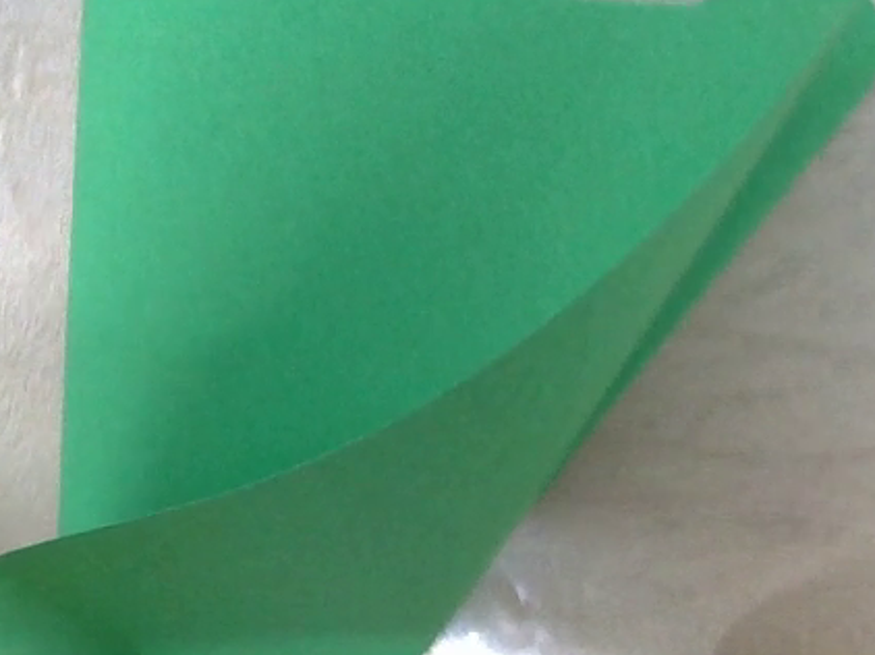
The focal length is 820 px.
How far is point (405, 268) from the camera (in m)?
0.089
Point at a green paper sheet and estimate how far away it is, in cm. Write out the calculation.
Location: (401, 214)
Edges: (82, 91), (559, 467)
Size in pixels = sqrt((559 - 82)^2 + (467 - 91)^2) = 607 px
Real size: about 7.1 cm
Depth = focal length * real size / size in pixels = 820 * 7.1 / 607 = 9.6 cm
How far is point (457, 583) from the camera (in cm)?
9.7
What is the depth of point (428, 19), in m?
0.082
